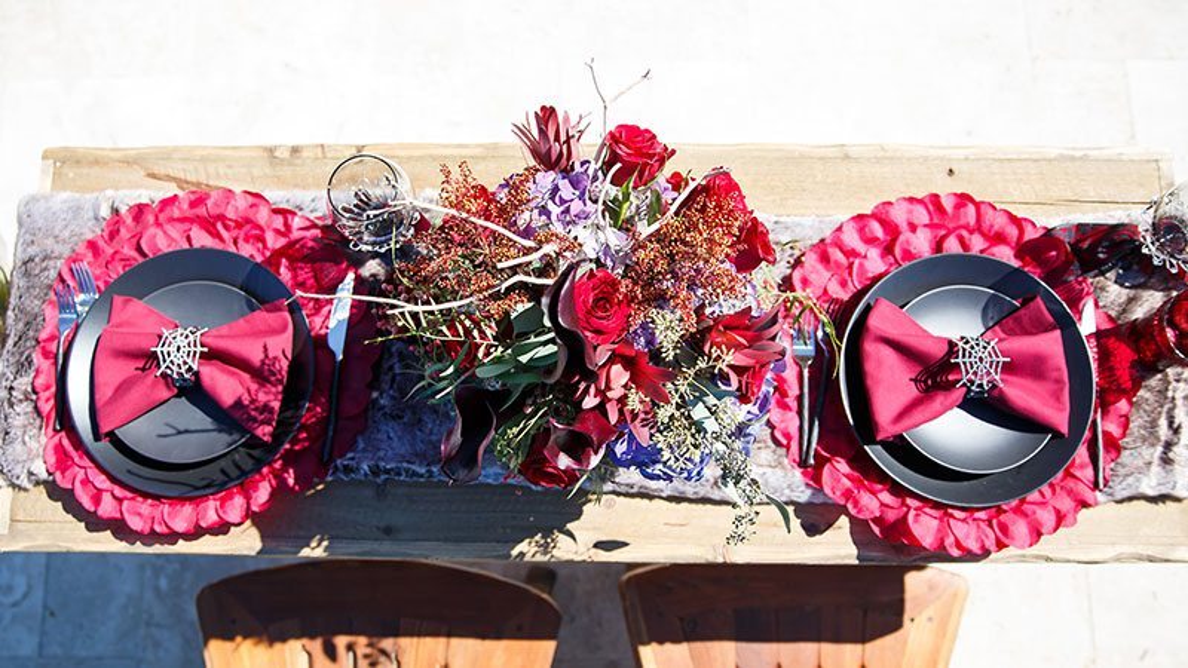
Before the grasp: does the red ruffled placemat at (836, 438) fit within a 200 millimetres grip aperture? No.
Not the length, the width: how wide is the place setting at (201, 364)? 393 millimetres.
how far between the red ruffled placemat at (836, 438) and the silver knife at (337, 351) 545 millimetres.
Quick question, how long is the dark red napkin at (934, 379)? 210 millimetres.
